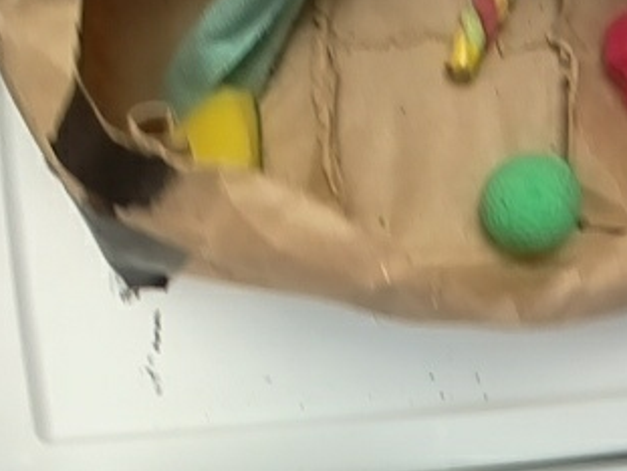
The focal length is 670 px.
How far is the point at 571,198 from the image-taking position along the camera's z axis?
0.261m

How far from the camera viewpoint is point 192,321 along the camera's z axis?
0.301m

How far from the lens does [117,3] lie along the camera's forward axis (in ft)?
0.996

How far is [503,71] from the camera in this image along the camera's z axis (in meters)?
0.301

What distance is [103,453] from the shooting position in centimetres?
29.5

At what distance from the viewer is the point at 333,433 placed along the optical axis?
0.956 ft

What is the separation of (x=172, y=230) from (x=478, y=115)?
0.167 m

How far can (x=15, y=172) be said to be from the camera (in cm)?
31.0

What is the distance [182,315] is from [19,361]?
7.7 cm

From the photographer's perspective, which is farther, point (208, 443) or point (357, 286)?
point (208, 443)

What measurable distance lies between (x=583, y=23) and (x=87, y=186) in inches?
8.97

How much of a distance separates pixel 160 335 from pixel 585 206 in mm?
196

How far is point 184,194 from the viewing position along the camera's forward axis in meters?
0.171

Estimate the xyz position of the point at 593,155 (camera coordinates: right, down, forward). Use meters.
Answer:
(0.121, -0.035, 0.286)

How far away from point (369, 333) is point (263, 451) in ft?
0.237

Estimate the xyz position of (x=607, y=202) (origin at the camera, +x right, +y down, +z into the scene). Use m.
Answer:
(0.127, -0.015, 0.284)

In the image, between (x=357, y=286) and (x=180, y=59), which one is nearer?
(x=357, y=286)

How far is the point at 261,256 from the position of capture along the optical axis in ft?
0.584

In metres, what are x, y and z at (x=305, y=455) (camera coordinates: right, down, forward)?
(-0.004, 0.098, 0.291)

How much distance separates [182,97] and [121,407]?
139mm

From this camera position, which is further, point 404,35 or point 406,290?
point 404,35
